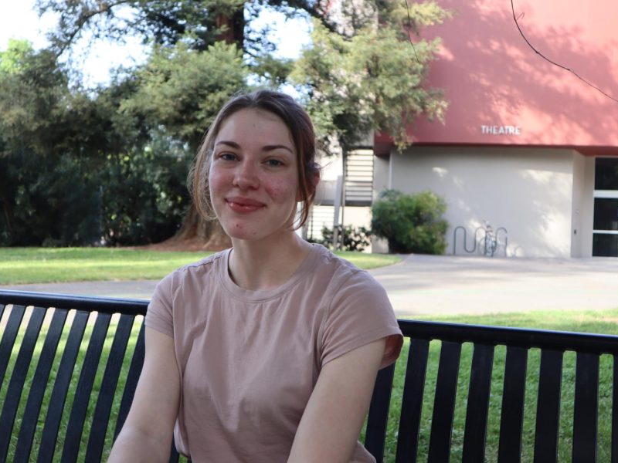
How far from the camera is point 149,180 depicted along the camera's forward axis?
29255 mm

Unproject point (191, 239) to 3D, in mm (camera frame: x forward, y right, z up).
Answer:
(25878, -3562, -247)

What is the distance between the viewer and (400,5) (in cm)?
2365

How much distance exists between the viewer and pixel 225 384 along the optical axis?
2.23 metres

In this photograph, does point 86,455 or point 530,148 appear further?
point 530,148

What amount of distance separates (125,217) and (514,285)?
1832cm

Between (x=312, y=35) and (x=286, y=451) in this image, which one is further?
(x=312, y=35)

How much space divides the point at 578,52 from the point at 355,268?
25.4m

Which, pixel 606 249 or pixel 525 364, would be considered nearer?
pixel 525 364

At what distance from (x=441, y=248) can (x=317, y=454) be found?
2453 cm

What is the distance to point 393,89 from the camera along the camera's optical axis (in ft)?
73.8

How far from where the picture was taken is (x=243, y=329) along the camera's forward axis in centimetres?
227

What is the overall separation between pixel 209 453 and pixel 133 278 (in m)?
12.0

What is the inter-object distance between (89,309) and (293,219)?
1.29 meters

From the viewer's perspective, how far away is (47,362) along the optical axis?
3.31 m

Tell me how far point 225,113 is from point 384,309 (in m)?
0.71

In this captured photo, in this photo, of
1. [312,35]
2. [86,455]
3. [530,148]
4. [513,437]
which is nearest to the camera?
[513,437]

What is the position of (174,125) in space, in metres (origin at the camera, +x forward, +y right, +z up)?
(22.32, -3.54, 2.79)

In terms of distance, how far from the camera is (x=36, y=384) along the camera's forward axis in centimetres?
328

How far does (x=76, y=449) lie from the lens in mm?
3145

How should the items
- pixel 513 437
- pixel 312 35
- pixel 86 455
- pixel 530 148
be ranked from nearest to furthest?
pixel 513 437, pixel 86 455, pixel 312 35, pixel 530 148

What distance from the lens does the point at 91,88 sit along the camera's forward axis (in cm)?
2385

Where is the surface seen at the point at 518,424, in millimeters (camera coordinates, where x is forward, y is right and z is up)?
(2624, 648, -595)
